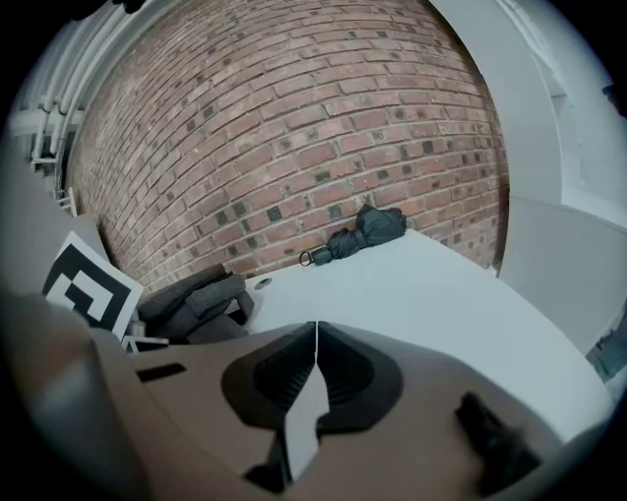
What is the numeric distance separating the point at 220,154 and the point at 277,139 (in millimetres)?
186

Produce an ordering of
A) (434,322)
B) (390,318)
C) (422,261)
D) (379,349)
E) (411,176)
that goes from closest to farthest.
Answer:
(379,349), (434,322), (390,318), (422,261), (411,176)

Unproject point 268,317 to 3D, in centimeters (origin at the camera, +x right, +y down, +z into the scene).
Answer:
(-9.7, 14.2, 29.4)

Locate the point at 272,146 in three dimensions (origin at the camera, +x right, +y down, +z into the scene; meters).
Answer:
(-0.120, -0.300, 0.370)

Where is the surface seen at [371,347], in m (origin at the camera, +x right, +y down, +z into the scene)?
(0.030, 0.051, 0.066)

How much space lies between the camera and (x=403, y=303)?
0.21 metres

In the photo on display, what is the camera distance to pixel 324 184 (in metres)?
0.41

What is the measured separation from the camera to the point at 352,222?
44.7 cm

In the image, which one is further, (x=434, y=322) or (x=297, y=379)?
(x=434, y=322)

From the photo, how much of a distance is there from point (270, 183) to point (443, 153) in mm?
581

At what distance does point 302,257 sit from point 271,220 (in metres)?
0.16

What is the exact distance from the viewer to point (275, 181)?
0.41m

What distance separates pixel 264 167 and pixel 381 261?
16.13 inches

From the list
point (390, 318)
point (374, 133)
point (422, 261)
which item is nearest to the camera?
point (390, 318)

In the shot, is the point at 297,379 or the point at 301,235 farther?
the point at 301,235

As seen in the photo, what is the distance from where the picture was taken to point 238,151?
37.4 centimetres

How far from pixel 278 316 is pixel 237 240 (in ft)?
1.04

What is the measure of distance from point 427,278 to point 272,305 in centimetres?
32.5

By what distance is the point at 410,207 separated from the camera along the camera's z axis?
42.1 cm

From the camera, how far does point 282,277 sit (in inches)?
16.79

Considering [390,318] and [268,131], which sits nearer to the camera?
[390,318]

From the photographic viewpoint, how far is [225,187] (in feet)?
1.36

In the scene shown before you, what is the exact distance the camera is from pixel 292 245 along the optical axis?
1.580 ft
